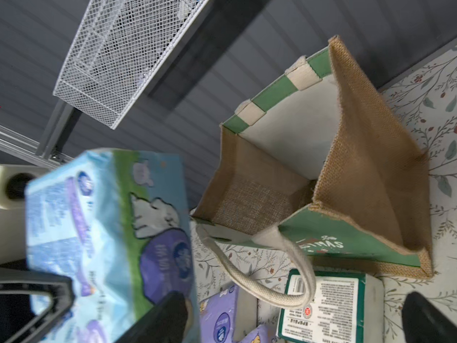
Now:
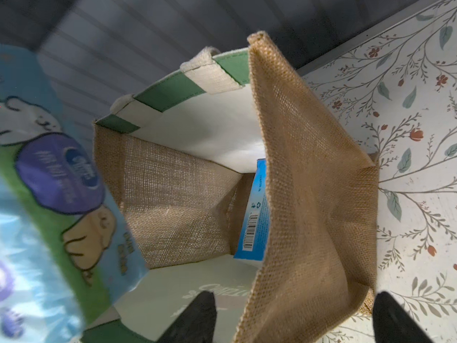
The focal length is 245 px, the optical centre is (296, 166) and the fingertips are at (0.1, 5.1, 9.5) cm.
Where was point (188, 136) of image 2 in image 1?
[279, 137]
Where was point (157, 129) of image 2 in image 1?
[259, 129]
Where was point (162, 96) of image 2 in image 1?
[269, 97]
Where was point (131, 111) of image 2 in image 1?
[247, 112]
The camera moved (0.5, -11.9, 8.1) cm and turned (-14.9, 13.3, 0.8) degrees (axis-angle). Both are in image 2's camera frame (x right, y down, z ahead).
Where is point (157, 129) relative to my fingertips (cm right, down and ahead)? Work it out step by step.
Match in image 1: (259, 129)
Lens distortion: small
With the camera's turn undone = (259, 129) rotated by (14.9, -13.3, -0.8) degrees = (190, 55)
Disparity in y = 55 - 129 = -74 px
Pixels from centre = 55 - 166 = -111 px
Depth = (focal length * move down - pixels from centre * move ahead) / disparity = (245 * (-11.9) - (-111) * 8.1) / (-74) = (-2915.5 - (-899.1)) / (-74) = -2016.4 / (-74) = 27.2 cm
Right of the camera ≈ -15.4 cm
Down from the camera ≈ -3.8 cm
Offset = (right, down, depth) - fingertips = (-15.4, -3.8, 27.2) - (0.1, 5.1, 9.5) = (-15.5, -8.9, 17.7) cm
Between the fingers? no
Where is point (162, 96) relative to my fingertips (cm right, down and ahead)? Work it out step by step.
Match in image 1: (269, 97)
Lens distortion: small
With the camera's turn undone = (269, 97) rotated by (14.9, -13.3, -0.8) degrees = (200, 15)
Disparity in y = 15 - 96 = -81 px
Pixels from centre = 15 - 166 = -151 px
Depth = (focal length * move down - pixels from centre * move ahead) / disparity = (245 * (-11.9) - (-151) * 8.1) / (-81) = (-2915.5 - (-1223.1)) / (-81) = -1692.4 / (-81) = 20.9 cm
Right of the camera ≈ -11.4 cm
Down from the camera ≈ -5.6 cm
Offset = (right, down, depth) - fingertips = (-11.4, -5.6, 20.9) - (0.1, 5.1, 9.5) = (-11.5, -10.7, 11.4) cm
Between the fingers? no
